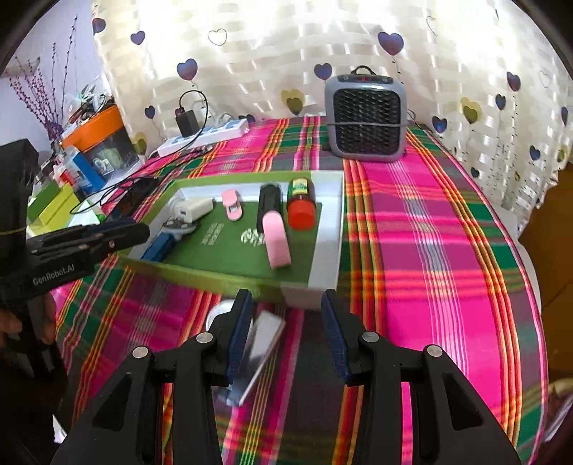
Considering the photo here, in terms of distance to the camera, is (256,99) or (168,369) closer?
(168,369)

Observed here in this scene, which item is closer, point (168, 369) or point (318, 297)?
point (168, 369)

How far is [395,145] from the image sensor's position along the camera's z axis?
0.866ft

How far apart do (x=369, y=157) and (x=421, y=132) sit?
235mm

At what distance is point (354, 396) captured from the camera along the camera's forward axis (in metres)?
0.12

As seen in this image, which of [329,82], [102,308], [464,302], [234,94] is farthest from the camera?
[234,94]

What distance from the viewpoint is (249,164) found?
352mm

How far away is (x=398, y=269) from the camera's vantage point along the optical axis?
0.18 metres

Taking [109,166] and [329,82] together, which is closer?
[329,82]

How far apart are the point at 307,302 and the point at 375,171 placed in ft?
0.72

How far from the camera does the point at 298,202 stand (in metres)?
0.21

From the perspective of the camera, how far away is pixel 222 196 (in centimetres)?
25.6

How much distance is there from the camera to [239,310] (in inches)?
3.78

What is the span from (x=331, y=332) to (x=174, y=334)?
0.495ft

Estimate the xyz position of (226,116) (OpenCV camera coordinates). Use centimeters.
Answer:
(-15.6, -33.3, 51.1)

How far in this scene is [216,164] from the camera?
1.227 ft

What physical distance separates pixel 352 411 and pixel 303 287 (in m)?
0.10

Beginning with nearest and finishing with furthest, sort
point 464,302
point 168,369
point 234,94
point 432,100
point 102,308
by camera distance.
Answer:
1. point 168,369
2. point 464,302
3. point 102,308
4. point 432,100
5. point 234,94

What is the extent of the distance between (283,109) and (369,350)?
1.881 ft

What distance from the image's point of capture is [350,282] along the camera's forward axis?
17.9cm

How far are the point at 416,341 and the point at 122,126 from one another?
75.3 cm

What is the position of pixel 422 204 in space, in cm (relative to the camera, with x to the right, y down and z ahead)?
(16.6, -4.4, 22.8)

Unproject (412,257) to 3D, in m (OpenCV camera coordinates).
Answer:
(0.120, 0.016, 0.183)
